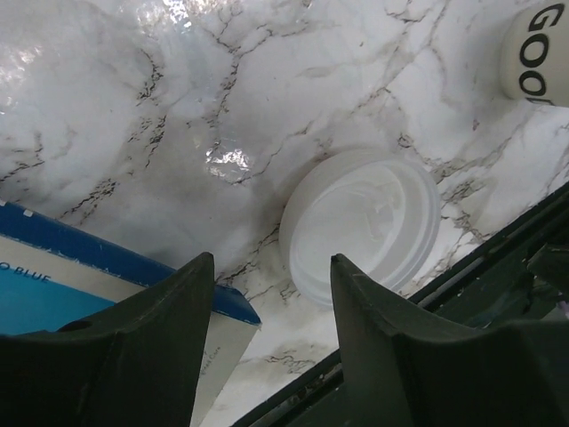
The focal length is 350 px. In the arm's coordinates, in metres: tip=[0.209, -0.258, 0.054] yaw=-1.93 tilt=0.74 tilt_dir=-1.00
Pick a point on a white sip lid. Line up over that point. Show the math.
White sip lid: at (366, 205)
Where the gripper would land: (236, 232)
Gap right in the picture ≈ 0.088 m
Gap up in the picture ≈ 0.003 m
Picture right, in the arm's axes = (cos(yaw), sin(yaw)) = (cos(-1.93), sin(-1.93)) = (-0.352, -0.936)
Picture up, in the arm's axes = (-sin(yaw), cos(yaw)) = (0.936, -0.352)
Move = gap right × picture right + gap up × picture up = 0.088 × (-0.352, -0.936) + 0.003 × (0.936, -0.352) = (-0.028, -0.083) m
Target = tip + move = (0.209, -0.258) + (-0.028, -0.083) = (0.181, -0.341) m
Distance to move = √((-0.028)² + (-0.083)²) = 0.088 m
Lined up before the move (within 0.02 m)? 0.088 ≥ 0.02, so no
